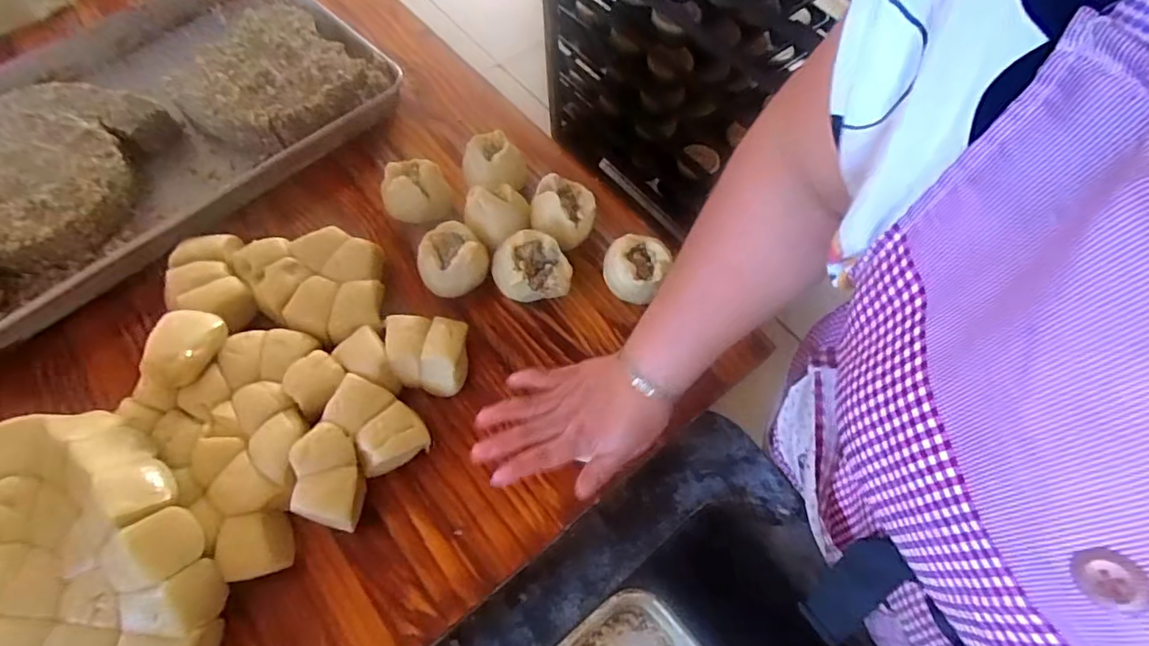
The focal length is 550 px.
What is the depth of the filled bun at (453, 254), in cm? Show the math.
Endpoints: (453, 220), (453, 298)
Physical size ~ 8.5 cm
Apparent size = 298 - 220 = 78 px
Depth = focal length * physical size / apparent size = 550 * 8.5 / 78 = 59.9 cm
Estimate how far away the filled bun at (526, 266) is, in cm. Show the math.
Endpoints: (491, 268), (572, 268)
Physical size ~ 8.8 cm
Apparent size = 572 - 491 = 81 px
Depth = focal length * physical size / apparent size = 550 * 8.8 / 81 = 59.8 cm
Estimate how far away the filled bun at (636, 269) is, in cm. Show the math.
Endpoints: (635, 234), (635, 305)
Physical size ~ 7.7 cm
Apparent size = 305 - 234 = 71 px
Depth = focal length * physical size / apparent size = 550 * 7.7 / 71 = 59.6 cm
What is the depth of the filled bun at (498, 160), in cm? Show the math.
Endpoints: (462, 162), (526, 162)
Physical size ~ 7.6 cm
Apparent size = 526 - 462 = 64 px
Depth = focal length * physical size / apparent size = 550 * 7.6 / 64 = 65.3 cm
